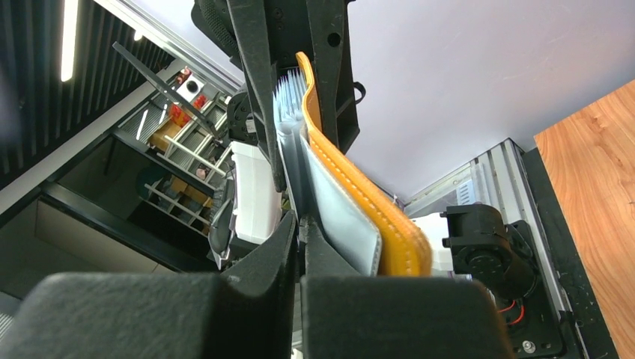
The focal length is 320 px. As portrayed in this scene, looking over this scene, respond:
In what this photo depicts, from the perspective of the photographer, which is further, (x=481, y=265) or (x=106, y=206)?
(x=106, y=206)

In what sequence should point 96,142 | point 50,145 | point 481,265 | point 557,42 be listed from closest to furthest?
point 481,265 → point 557,42 → point 50,145 → point 96,142

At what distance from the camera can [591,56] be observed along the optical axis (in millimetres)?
510

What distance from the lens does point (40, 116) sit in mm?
3013

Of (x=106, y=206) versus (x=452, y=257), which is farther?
(x=106, y=206)

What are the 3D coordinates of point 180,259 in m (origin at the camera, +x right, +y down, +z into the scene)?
(-1.674, 1.032, 4.015)

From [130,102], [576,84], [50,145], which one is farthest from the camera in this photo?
[130,102]

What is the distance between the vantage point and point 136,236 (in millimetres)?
3808

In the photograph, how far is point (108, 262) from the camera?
3831mm

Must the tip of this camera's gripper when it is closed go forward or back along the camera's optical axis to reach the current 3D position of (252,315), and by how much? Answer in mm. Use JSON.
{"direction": "back", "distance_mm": 102}

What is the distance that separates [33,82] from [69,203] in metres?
1.43

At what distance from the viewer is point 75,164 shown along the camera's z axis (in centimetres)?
368.8

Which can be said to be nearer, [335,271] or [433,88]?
[335,271]

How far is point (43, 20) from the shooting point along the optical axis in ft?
7.84

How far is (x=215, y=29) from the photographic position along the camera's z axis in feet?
0.92

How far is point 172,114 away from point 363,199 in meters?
4.60

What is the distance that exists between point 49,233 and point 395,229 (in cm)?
475.1

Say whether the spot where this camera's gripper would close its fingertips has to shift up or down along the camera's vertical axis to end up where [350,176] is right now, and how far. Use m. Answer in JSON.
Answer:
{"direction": "up", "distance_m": 0.020}

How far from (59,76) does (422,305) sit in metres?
3.83

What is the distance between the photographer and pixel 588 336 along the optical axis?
364mm

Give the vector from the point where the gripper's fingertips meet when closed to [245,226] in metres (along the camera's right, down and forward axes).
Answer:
(-0.089, 0.048, 0.291)

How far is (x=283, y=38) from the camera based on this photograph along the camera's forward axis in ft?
0.62

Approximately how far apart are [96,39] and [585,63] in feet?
12.49

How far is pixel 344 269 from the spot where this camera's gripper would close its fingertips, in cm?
6.7

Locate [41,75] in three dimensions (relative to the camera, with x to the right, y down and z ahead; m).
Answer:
(-2.309, -0.861, 2.696)

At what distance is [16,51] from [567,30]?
324.0 cm

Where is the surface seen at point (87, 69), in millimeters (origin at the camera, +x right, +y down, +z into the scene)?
(-2302, -1099, 3227)
